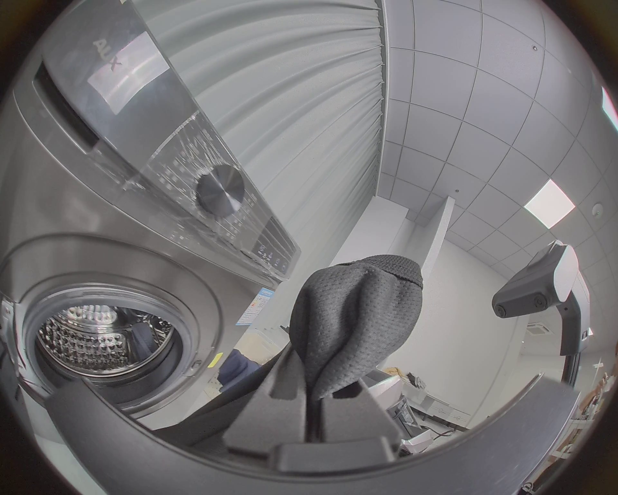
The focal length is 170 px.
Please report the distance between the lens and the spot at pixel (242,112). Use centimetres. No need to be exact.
55 centimetres
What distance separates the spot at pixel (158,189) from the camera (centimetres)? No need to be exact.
12 centimetres
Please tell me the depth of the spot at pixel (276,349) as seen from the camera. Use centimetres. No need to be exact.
86 centimetres
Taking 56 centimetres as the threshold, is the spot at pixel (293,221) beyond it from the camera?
yep
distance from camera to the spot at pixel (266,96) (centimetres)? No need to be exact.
58 centimetres
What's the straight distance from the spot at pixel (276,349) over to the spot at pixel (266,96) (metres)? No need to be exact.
1.30 metres
